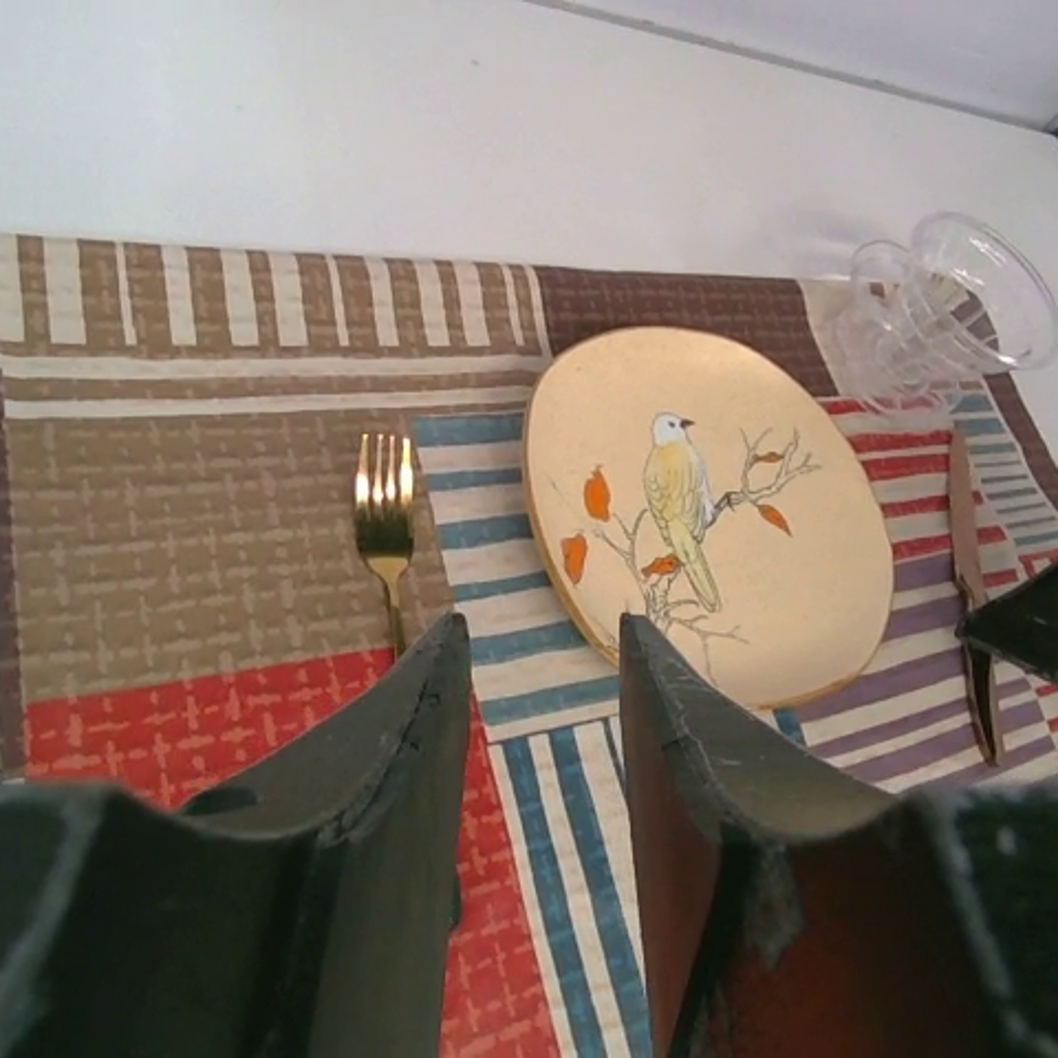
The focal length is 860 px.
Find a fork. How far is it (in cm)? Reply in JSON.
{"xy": [384, 483], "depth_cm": 36.3}
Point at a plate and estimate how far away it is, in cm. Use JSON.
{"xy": [704, 501], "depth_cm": 42.3}
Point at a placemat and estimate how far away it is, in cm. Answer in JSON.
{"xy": [179, 395], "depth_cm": 34.8}
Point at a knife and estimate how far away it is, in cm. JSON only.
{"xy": [962, 490], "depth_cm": 51.5}
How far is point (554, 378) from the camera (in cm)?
39.8
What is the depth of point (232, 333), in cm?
36.6
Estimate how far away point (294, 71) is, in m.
0.447
